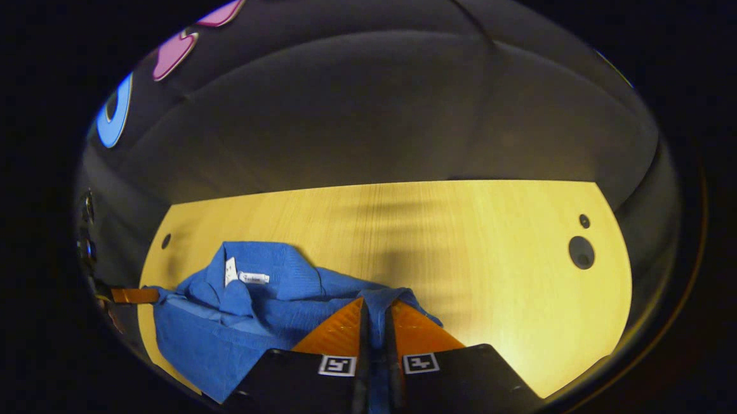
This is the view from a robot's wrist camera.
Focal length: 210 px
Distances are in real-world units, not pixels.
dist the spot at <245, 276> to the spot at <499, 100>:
397 mm.
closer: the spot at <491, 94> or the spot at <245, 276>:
The spot at <491, 94>.
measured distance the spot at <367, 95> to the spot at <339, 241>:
195 mm.
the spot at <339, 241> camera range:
252 mm.
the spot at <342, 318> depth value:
107 mm.
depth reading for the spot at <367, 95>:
178 mm.
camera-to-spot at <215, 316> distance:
175 mm.
